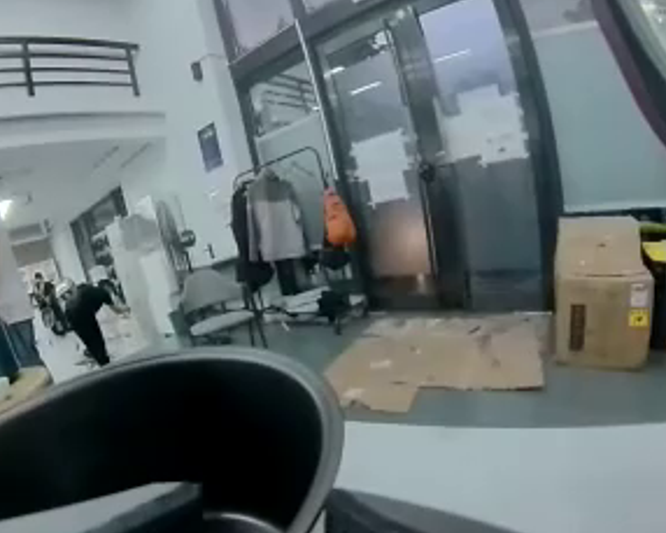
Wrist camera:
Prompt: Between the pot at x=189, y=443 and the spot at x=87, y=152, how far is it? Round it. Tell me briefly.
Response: About 15 feet apart.

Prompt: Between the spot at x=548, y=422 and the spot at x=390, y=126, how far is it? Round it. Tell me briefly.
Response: About 8 feet apart.

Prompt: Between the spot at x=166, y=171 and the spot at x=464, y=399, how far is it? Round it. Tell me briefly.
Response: About 13 feet apart.

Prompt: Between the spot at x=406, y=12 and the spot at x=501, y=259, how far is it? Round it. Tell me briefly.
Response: About 7 feet apart.

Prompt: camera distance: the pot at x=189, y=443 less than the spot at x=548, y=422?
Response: Yes

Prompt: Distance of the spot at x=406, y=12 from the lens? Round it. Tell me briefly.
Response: The camera is 8 feet from the spot at x=406, y=12.

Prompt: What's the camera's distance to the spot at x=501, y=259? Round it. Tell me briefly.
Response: I'd say 9 feet.

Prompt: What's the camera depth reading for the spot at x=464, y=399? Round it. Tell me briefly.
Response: I'd say 5 feet.

